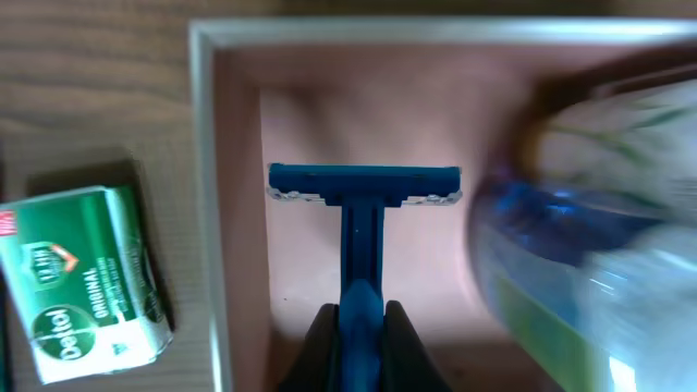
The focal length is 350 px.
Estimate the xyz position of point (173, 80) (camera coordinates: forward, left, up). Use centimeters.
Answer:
(17.3, 8.8, 5.8)

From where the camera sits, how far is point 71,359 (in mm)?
162

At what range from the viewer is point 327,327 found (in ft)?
0.255

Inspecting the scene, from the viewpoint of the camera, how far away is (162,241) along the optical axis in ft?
0.608

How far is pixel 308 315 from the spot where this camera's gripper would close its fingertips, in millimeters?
111

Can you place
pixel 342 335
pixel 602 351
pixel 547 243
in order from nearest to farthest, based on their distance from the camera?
pixel 342 335 → pixel 602 351 → pixel 547 243

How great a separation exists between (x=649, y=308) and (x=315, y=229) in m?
0.140

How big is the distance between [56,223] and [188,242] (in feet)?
0.184

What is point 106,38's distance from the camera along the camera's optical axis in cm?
16.8

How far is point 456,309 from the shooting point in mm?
207

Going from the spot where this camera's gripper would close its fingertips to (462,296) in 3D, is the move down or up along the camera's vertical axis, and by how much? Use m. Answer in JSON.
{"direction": "down", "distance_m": 0.025}

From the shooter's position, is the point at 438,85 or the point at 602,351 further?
the point at 438,85

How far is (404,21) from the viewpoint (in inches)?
7.04

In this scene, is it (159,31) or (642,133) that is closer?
(642,133)

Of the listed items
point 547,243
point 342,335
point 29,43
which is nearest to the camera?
point 342,335

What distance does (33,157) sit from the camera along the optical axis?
173mm

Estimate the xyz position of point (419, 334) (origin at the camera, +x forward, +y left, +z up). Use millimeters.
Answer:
(207, -40, -81)

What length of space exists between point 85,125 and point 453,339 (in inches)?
9.03

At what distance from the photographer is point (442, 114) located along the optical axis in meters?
0.188

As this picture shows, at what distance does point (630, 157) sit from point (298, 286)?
15.9 cm

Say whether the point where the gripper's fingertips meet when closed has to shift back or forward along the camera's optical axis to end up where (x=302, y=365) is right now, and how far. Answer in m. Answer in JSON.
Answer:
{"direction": "back", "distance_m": 0.033}

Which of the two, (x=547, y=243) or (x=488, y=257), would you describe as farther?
(x=488, y=257)

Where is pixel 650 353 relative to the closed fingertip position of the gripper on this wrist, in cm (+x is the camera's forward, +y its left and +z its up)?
(0.2, -8.4, -1.0)

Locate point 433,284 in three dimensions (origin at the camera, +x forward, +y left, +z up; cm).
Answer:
(20.3, -4.7, -5.1)

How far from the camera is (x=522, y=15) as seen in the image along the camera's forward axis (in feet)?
0.606

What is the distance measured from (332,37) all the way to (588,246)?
145 millimetres

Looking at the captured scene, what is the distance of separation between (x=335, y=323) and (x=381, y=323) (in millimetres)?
10
